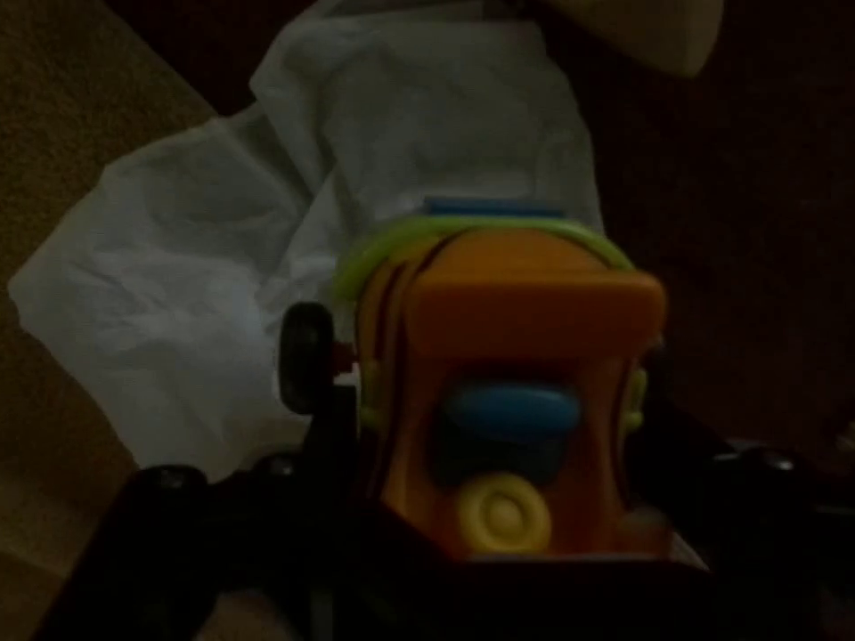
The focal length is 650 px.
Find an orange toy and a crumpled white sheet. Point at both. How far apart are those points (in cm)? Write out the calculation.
Orange toy: pixel (530, 317), depth ≈ 12.3 cm
Crumpled white sheet: pixel (165, 302), depth ≈ 20.0 cm
Difference in the image plane ≈ 9.3 cm
Depth difference = 20.0 - 12.3 = 7.7 cm
Total distance = √(difference in the image plane² + depth difference²) = √(9.3² + 7.7²) = 12.1 cm
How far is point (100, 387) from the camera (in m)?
0.21
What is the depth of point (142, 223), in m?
0.20
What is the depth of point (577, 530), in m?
0.14
